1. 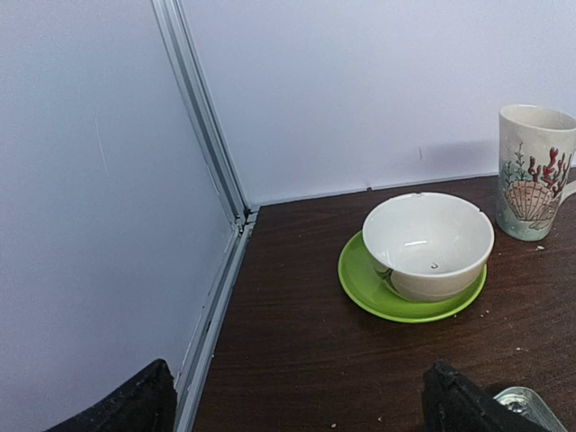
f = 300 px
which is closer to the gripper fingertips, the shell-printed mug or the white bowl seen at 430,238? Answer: the white bowl
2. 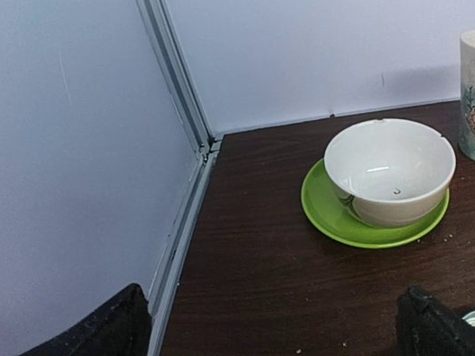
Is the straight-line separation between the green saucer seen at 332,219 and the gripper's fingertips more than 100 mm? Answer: yes
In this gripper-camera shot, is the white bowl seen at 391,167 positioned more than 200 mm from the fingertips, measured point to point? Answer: yes
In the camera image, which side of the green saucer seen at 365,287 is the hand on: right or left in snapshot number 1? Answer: left
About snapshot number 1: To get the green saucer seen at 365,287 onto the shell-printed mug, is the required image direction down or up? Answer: up
